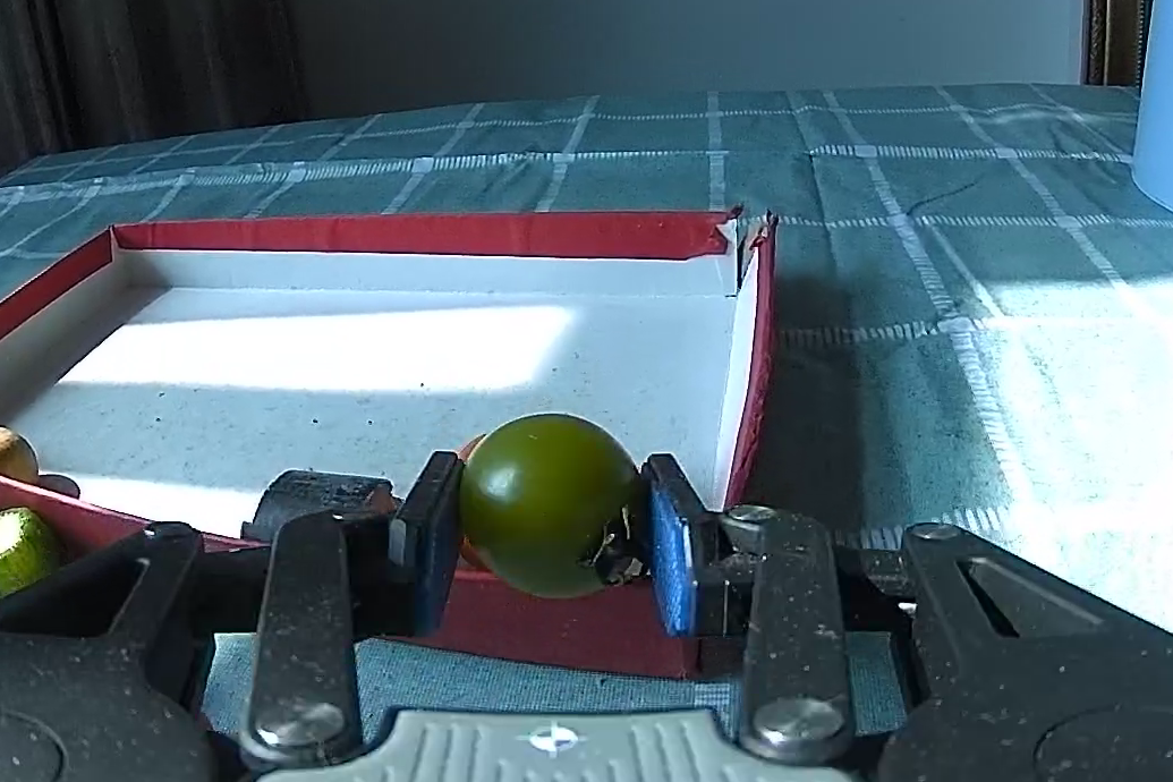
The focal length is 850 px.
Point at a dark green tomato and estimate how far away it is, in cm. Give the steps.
Pixel: (544, 484)
Opposite edges: (506, 582), (581, 420)
Size in the image = sqrt((581 - 506)^2 + (582 - 420)^2) = 179 px
Real size: about 2.8 cm
Distance = focal length * real size / size in the image = 850 * 2.8 / 179 = 13.3 cm
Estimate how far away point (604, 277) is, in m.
0.339
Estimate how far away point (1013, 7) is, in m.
0.902
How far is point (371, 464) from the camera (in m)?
0.261
